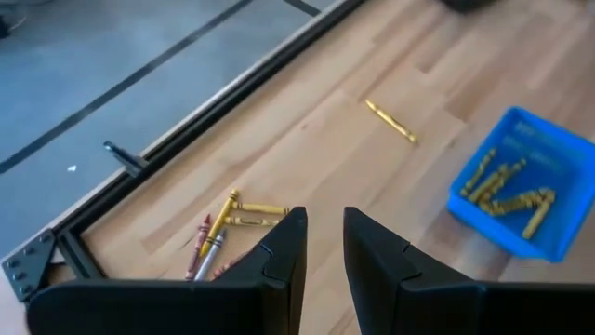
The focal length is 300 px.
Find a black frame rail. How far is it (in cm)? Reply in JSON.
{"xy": [25, 266], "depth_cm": 34.9}
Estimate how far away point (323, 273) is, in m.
0.34
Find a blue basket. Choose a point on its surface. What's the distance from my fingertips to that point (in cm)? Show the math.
Where the fingertips would meet: pixel (327, 222), depth ~ 11.0 cm
Blue basket: pixel (525, 138), depth ~ 37.2 cm
Forward = object depth - fingertip depth = 37.2 - 11.0 = 26.2 cm
Right of the fingertips ~ 27.3 cm
Down from the fingertips ~ -5.9 cm
Total distance = sqrt(forward**2 + right**2 + down**2) = sqrt(26.2**2 + 27.3**2 + (-5.9)**2) = 38.3 cm
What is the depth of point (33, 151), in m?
1.56
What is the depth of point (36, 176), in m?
1.49
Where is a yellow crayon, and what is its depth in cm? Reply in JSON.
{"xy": [251, 207], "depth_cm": 38.1}
